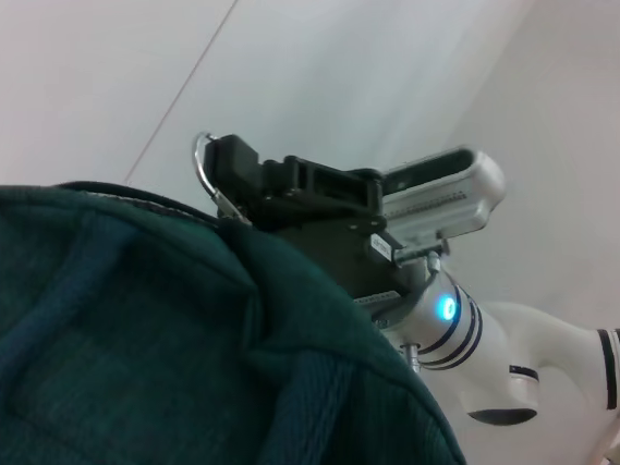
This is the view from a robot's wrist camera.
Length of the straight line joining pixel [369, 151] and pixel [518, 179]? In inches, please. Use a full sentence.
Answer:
The Euclidean distance from pixel [369, 151] to pixel [518, 179] measures 24.0 inches.
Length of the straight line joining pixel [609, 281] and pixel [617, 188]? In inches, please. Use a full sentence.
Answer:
The Euclidean distance from pixel [609, 281] to pixel [617, 188] measures 9.0 inches.
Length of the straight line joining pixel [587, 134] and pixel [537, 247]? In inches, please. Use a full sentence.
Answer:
The Euclidean distance from pixel [587, 134] to pixel [537, 247] measures 12.1 inches.
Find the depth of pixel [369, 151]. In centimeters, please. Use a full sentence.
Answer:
From the viewpoint of this photo, pixel [369, 151] is 124.1 centimeters away.
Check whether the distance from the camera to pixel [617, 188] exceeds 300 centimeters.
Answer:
no
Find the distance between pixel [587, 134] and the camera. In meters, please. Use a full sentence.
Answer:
The range from the camera to pixel [587, 134] is 1.676 meters.
